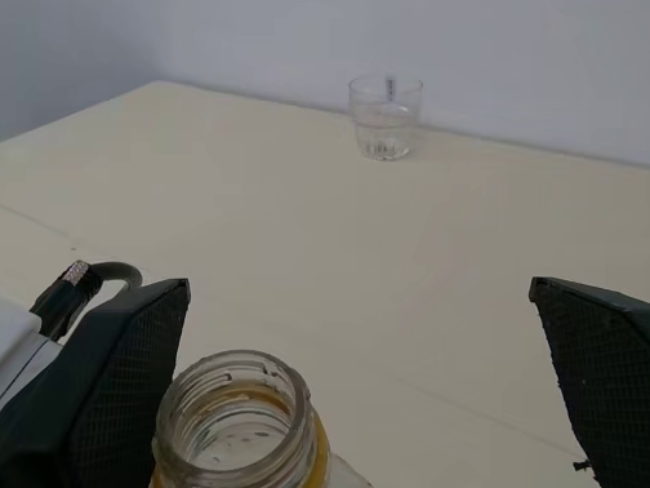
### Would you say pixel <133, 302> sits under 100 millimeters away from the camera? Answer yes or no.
Yes.

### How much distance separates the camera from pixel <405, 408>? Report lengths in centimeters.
It's 31.2 centimeters away.

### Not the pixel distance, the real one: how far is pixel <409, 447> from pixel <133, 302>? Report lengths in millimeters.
The distance is about 249 millimeters.

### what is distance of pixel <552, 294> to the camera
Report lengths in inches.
Looks like 3.8 inches.

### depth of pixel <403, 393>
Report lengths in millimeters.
About 322 millimeters.

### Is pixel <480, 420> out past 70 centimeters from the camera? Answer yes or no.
No.

